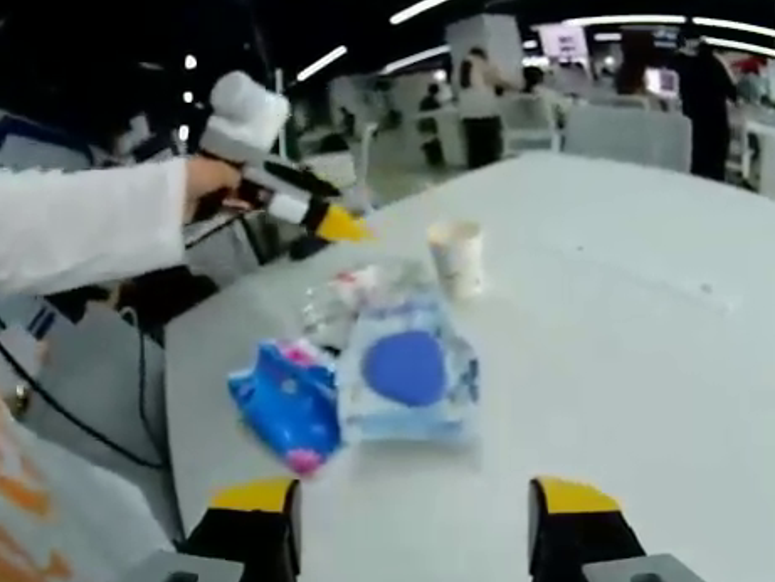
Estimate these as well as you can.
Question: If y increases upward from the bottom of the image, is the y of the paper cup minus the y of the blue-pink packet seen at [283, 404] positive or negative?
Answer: Positive

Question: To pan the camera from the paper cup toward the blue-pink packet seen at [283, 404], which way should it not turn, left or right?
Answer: Right

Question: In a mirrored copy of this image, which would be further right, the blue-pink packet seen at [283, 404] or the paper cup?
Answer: The blue-pink packet

